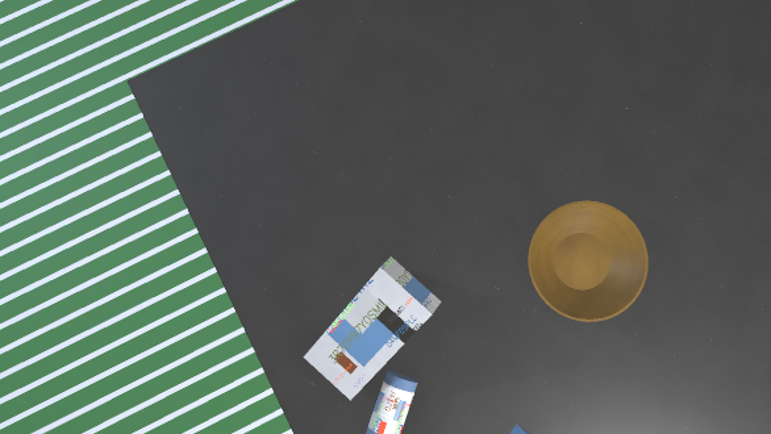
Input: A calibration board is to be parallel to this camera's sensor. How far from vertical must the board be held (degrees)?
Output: 85 degrees
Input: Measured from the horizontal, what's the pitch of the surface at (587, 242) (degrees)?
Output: 1 degree
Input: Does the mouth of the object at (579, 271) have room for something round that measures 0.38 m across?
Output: no
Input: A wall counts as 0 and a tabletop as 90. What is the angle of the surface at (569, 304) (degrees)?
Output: 44 degrees
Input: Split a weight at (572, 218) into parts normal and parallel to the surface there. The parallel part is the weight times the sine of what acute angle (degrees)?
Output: 45 degrees
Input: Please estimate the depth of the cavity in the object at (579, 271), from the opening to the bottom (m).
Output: 0.04 m
